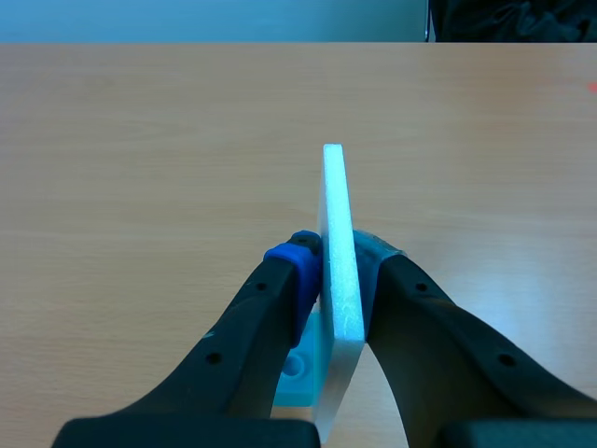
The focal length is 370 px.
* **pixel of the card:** 333,205
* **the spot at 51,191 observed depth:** 258 millimeters.
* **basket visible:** No.
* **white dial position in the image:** No white dial in view.
